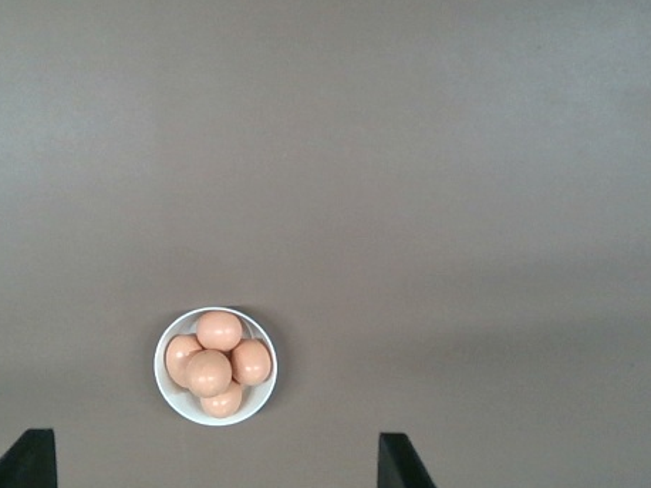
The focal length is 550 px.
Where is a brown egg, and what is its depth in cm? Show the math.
Position in the image: (249, 359)
Edges: (250, 339), (250, 384)
Size in pixels = 384 - 339 = 45 px
Physical size ≈ 4.3 cm
Distance from the camera = focal length · physical size / size in pixels = 550 · 4.3 / 45 = 52.6 cm
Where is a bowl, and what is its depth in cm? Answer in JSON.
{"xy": [184, 401], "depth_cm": 54.2}
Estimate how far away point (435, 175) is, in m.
0.542
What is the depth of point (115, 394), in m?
0.584
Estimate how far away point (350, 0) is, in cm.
52.2
